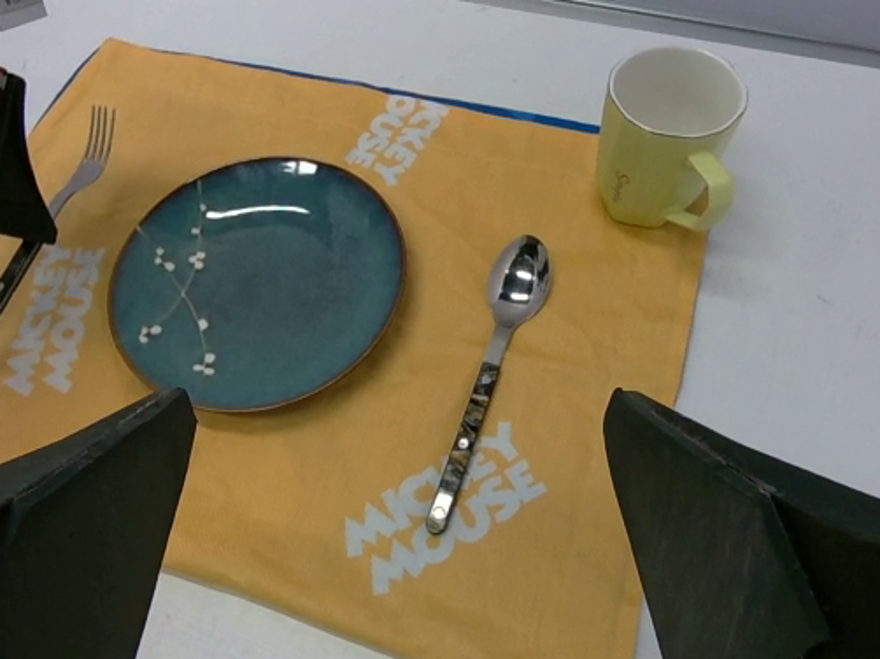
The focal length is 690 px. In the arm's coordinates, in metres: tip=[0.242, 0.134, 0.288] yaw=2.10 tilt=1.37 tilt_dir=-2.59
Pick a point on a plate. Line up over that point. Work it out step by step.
Plate: pixel (256, 279)
Spot straight below the gripper: (443, 585)
Error right in the picture ~ -0.130 m
Error up in the picture ~ 0.211 m
Picture right, in the arm's axes = (cos(yaw), sin(yaw)) = (cos(2.10), sin(2.10)) = (-0.505, 0.863)
Picture up, in the arm's axes = (-sin(yaw), cos(yaw)) = (-0.863, -0.505)
Move = error right * picture right + error up * picture up = -0.130 * (-0.505, 0.863) + 0.211 * (-0.863, -0.505) = (-0.116, -0.219) m
New position = tip + move = (0.242, 0.134) + (-0.116, -0.219) = (0.126, -0.085) m
Length of the move = sqrt((-0.116)**2 + (-0.219)**2) = 0.248 m
Already lined up (within 0.02 m)? 0.248 >= 0.02, so no
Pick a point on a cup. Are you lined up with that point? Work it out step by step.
Cup: pixel (667, 135)
Spot straight below the gripper: (443, 585)
Error right in the picture ~ 0.143 m
Error up in the picture ~ 0.236 m
Picture right, in the arm's axes = (cos(yaw), sin(yaw)) = (cos(2.10), sin(2.10)) = (-0.505, 0.863)
Picture up, in the arm's axes = (-sin(yaw), cos(yaw)) = (-0.863, -0.505)
Move = error right * picture right + error up * picture up = 0.143 * (-0.505, 0.863) + 0.236 * (-0.863, -0.505) = (-0.276, 0.004) m
New position = tip + move = (0.242, 0.134) + (-0.276, 0.004) = (-0.034, 0.138) m
Length of the move = sqrt((-0.276)**2 + 0.004**2) = 0.276 m
Lined up (within 0.02 m)? 0.276 >= 0.02, so no
